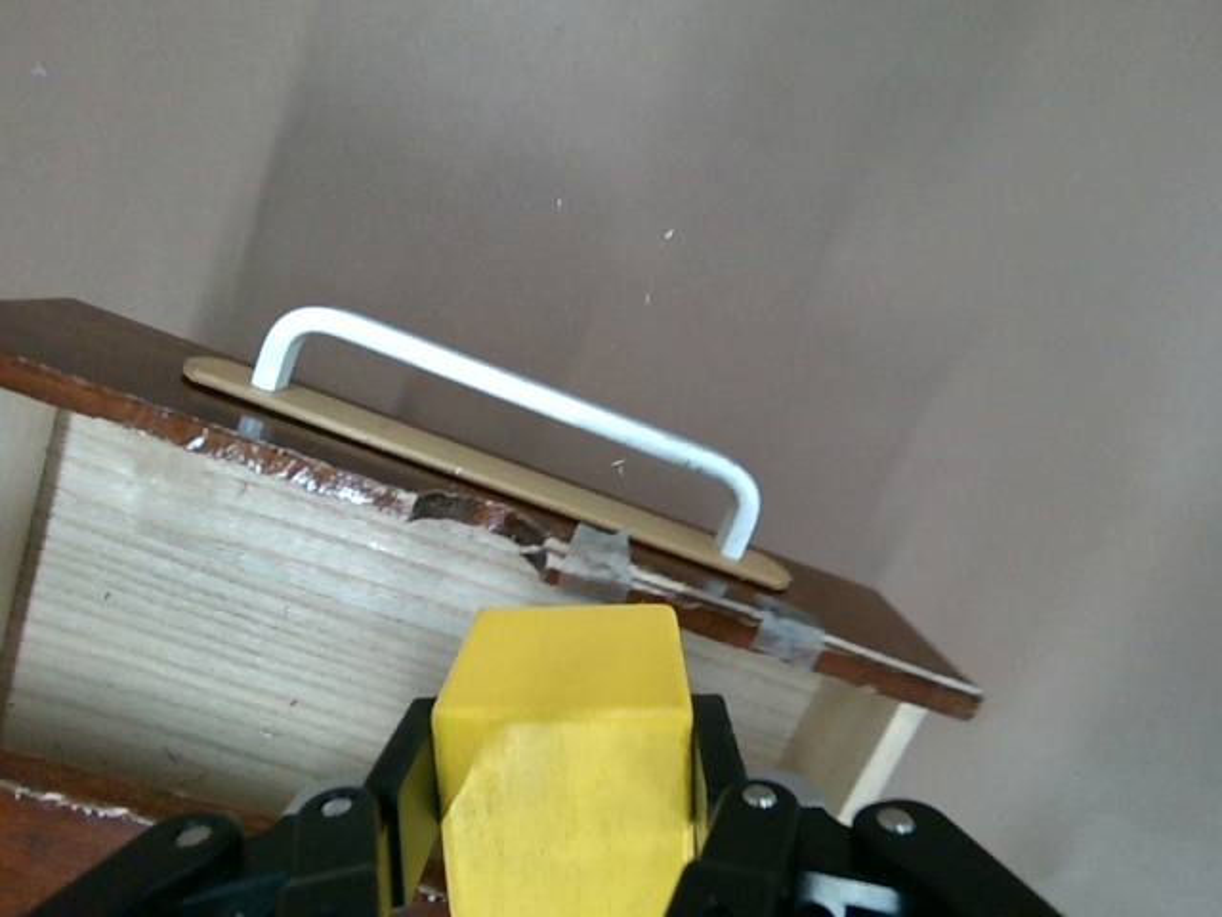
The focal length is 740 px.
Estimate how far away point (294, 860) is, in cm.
10.0
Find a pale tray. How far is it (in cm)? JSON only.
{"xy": [249, 612], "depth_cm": 27.4}
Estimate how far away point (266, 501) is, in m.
0.264
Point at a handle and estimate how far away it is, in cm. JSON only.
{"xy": [506, 392], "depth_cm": 23.3}
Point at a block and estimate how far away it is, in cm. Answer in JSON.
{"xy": [564, 753], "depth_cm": 13.4}
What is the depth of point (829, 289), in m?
0.375
